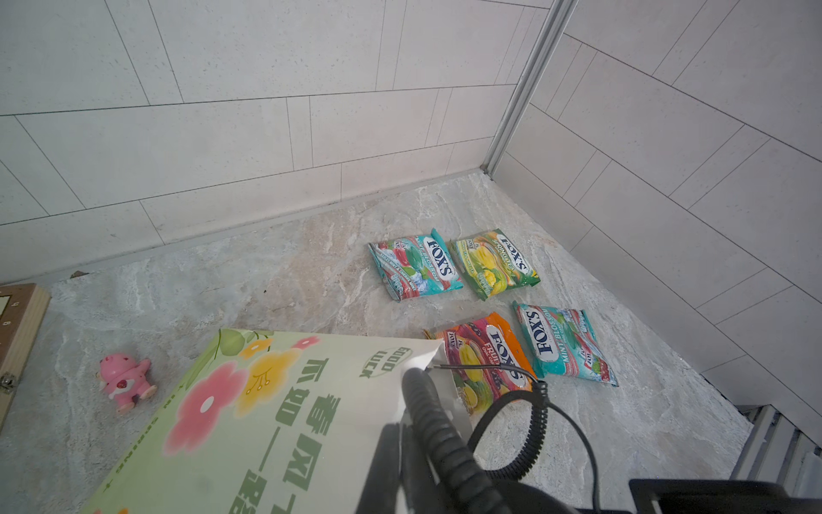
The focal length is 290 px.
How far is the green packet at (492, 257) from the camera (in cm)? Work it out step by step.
Real size ≈ 12.6 cm
Opposite edges: (485, 232), (503, 291)
Size in the image = √((503 - 485)² + (291 - 232)²) = 62 px
Distance = focal length · real size / size in the image = 290 · 12.6 / 62 = 58.9 cm
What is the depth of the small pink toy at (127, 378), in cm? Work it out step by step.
Real size ≈ 6.0 cm
Opposite edges: (112, 354), (141, 399)
Size in the image = √((141 - 112)² + (399 - 354)²) = 54 px
Distance = focal length · real size / size in the image = 290 · 6.0 / 54 = 32.2 cm
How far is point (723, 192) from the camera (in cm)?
48.9
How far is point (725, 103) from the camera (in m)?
0.462
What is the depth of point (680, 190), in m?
0.534
